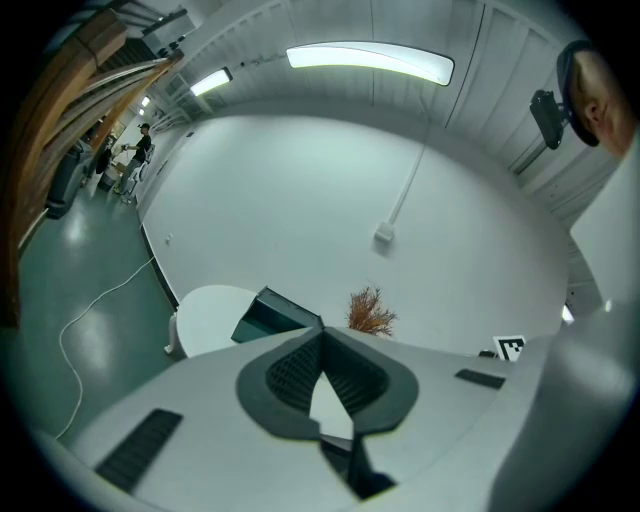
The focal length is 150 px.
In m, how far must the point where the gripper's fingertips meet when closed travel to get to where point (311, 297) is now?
0.685

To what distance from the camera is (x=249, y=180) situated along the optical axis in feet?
3.463

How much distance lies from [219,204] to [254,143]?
2.259 ft

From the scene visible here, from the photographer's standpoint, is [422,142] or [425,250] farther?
[422,142]

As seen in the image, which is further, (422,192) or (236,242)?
(236,242)

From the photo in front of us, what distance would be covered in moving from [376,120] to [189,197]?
75.50 inches

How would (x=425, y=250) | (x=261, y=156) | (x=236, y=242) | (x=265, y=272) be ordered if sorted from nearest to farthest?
(x=425, y=250), (x=265, y=272), (x=236, y=242), (x=261, y=156)

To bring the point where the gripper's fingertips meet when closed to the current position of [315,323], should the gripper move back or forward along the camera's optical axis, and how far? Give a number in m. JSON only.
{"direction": "forward", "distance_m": 0.378}

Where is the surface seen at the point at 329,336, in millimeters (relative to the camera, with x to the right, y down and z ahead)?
(6, 56, 97)

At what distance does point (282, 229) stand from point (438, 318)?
3.286 feet

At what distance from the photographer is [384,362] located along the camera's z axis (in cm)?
6.2

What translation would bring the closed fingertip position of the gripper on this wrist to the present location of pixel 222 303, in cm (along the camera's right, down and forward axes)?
(-29.5, 8.9, 27.8)

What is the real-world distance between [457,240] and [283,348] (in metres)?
1.018

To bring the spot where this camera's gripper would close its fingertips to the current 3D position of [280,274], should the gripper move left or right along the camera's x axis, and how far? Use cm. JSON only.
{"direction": "left", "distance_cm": 23.2}

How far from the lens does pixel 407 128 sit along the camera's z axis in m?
0.914

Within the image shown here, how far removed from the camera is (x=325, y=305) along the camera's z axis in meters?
0.748

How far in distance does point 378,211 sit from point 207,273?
1.215 meters

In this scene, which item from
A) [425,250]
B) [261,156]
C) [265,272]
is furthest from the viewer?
[261,156]

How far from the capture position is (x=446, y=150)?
0.812 m

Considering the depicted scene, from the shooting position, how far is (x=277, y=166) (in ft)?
3.384

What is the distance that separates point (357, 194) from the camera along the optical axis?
2.801ft

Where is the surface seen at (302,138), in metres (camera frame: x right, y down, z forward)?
(-0.147, -0.967, 1.065)

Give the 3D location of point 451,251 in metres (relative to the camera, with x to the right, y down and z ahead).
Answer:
(0.726, -0.020, 0.682)

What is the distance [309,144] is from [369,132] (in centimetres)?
48.4

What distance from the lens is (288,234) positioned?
87.8 centimetres

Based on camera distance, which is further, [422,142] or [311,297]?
[422,142]

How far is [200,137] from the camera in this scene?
1.583 m
